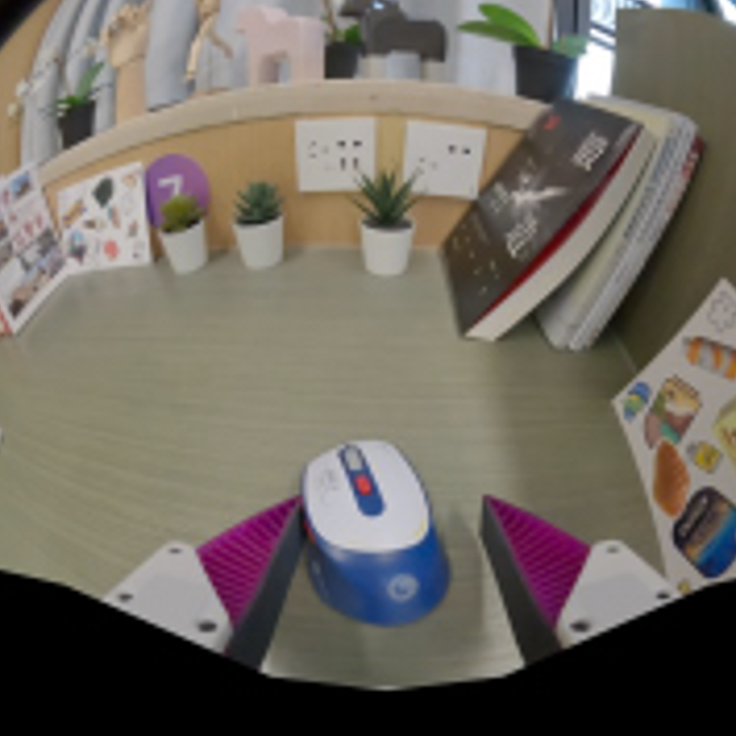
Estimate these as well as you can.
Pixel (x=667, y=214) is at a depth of 19.3 centimeters.
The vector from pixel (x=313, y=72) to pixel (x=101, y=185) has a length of 33.2 centimeters.
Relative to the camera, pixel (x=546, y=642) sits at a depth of 6.1 centimeters.
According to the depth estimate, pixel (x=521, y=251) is 26.4 centimeters from the camera.
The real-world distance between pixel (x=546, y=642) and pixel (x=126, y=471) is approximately 26.7 centimeters.
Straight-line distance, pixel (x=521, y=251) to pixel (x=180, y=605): 30.4 centimeters.
